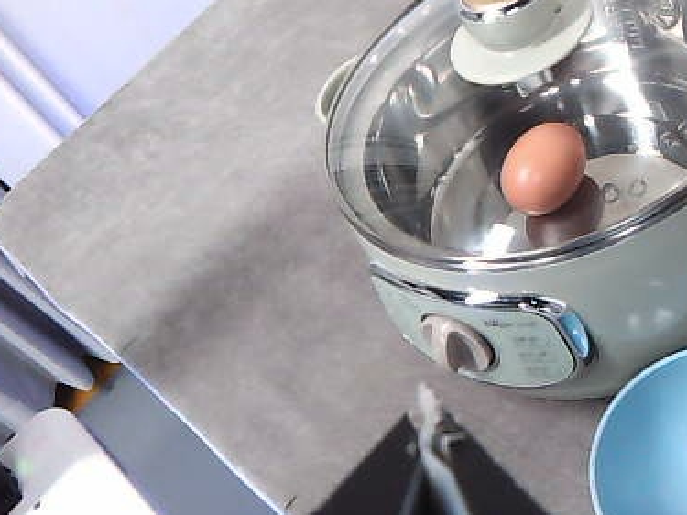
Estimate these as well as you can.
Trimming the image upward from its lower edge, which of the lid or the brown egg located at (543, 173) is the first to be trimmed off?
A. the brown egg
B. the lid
A
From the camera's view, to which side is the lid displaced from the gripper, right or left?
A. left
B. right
B
